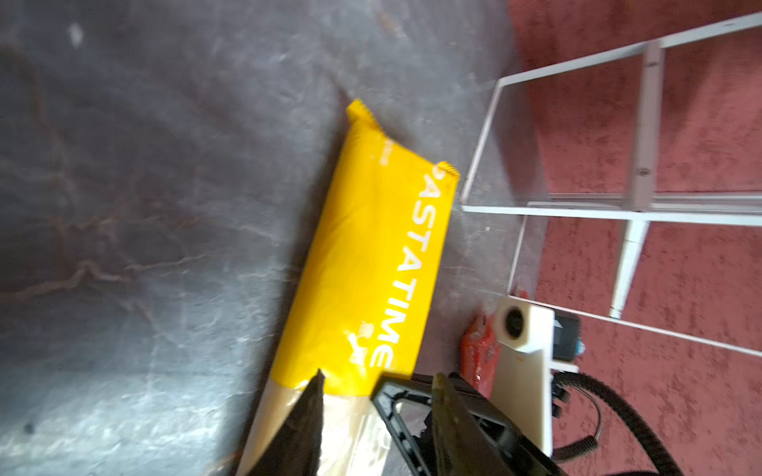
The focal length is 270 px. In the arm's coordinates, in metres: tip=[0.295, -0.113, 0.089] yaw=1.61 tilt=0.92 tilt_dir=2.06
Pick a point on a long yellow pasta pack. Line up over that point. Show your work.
Long yellow pasta pack: pixel (355, 323)
Spot straight below the gripper: (262, 326)
Error right in the image ≈ 0.035 m
Error up in the image ≈ 0.000 m
Image right, in the arm's axes = (cos(yaw), sin(yaw)) = (cos(1.61), sin(1.61)) = (-0.039, 0.999)
Image up, in the arm's axes = (-sin(yaw), cos(yaw)) = (-0.999, -0.039)
Move = error right × image right + error up × image up = 0.035 × (-0.039, 0.999) + 0.000 × (-0.999, -0.039) = (-0.001, 0.035) m
Goal = tip + move = (0.295, -0.113) + (-0.001, 0.035) = (0.294, -0.078) m
Distance to move = √((-0.001)² + 0.035²) = 0.035 m
Lined up to begin with (within 0.02 m)? 0.035 ≥ 0.02, so no
